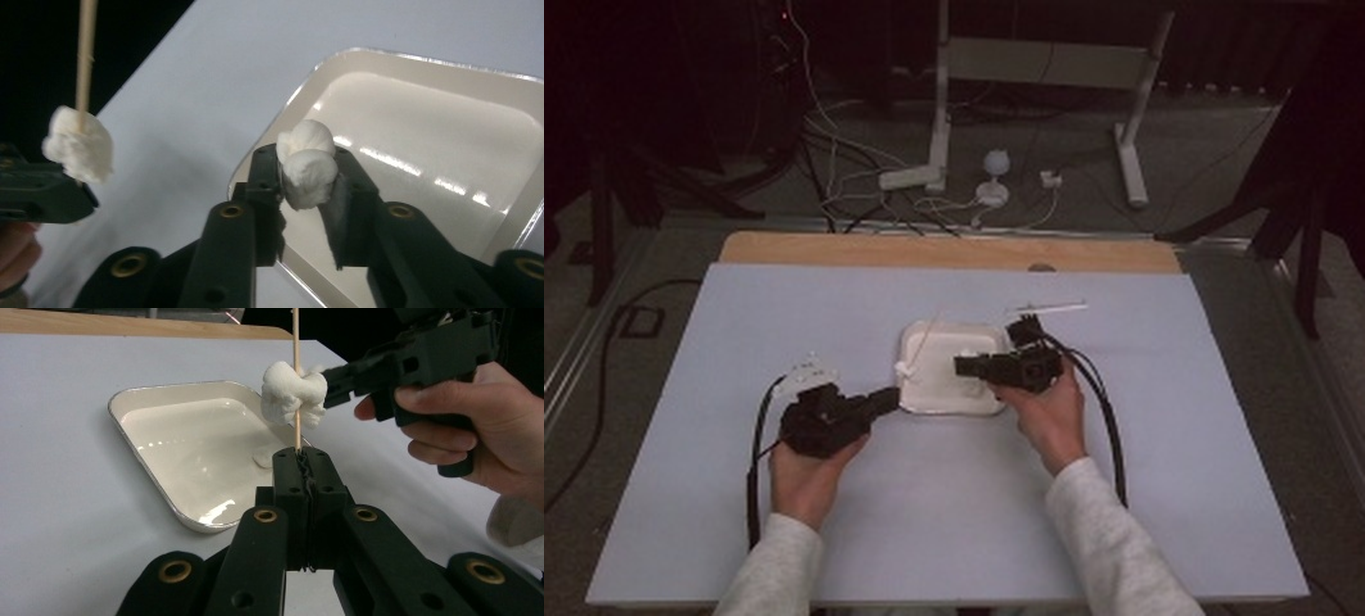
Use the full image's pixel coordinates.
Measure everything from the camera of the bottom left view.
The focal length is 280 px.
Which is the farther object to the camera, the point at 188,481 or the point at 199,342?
the point at 199,342

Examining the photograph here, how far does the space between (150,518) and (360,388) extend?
6.30 inches

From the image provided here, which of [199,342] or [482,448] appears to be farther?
[199,342]

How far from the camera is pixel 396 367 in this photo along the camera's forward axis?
15.8 cm

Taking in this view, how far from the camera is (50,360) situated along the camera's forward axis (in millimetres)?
254

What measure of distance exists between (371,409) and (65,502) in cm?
22.1

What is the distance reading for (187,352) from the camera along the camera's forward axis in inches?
14.03

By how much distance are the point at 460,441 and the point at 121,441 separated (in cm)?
25.4

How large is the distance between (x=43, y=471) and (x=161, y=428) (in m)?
0.090

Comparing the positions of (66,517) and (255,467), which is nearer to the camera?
(66,517)

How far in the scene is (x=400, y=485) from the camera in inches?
12.41

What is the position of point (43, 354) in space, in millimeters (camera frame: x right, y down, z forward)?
(-212, -99, 256)

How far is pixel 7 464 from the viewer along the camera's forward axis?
0.172 m

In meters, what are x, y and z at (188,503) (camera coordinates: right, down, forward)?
(-0.059, 0.029, 0.198)

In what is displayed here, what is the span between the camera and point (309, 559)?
81 millimetres

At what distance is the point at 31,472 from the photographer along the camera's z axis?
0.174m

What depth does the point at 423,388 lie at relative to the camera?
173 millimetres
